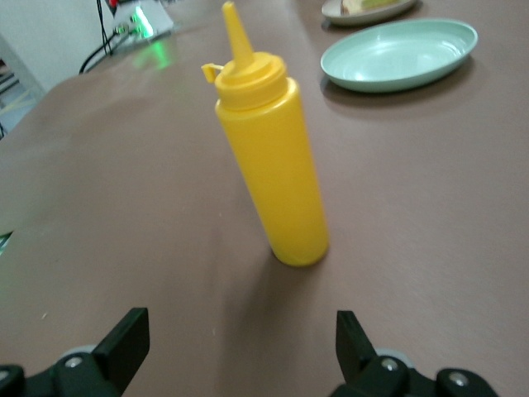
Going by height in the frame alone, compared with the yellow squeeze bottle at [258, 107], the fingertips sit lower.
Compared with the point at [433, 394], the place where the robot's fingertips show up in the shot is higher.
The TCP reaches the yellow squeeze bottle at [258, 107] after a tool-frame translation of 7mm right, 105mm up and 7mm forward.
